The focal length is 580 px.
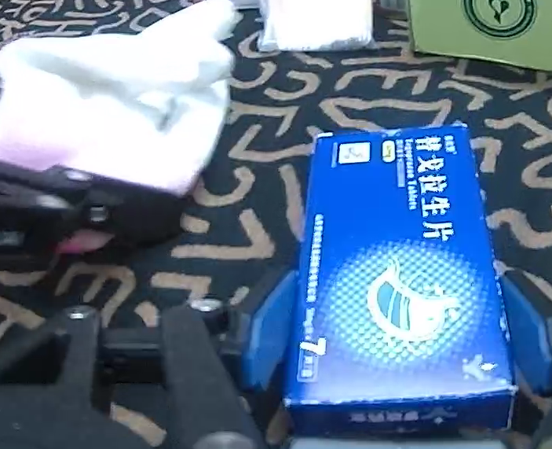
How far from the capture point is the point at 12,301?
195 millimetres

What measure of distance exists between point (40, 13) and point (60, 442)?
40.4 centimetres

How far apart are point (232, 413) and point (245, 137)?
0.583ft

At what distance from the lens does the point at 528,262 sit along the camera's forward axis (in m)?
0.165

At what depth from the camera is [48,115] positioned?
0.596 feet

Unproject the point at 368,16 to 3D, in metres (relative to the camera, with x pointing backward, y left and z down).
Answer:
(-0.278, -0.045, -0.104)

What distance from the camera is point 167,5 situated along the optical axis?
357mm

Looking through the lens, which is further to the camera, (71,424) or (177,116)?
(177,116)

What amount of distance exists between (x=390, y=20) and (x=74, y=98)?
180 mm

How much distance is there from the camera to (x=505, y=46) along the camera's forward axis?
0.781 ft

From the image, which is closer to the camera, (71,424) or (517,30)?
(71,424)

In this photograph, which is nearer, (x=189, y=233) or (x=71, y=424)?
(x=71, y=424)

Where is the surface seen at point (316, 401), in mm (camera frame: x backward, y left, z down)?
(-104, -6, 32)

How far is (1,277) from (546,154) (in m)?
0.209

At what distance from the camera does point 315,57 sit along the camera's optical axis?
276mm

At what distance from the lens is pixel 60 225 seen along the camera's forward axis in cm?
16.9

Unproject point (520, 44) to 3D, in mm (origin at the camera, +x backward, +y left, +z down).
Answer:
(-234, -107, -79)

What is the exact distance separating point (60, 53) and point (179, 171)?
0.193ft

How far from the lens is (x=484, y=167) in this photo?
7.85 inches

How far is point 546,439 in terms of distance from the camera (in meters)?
0.060
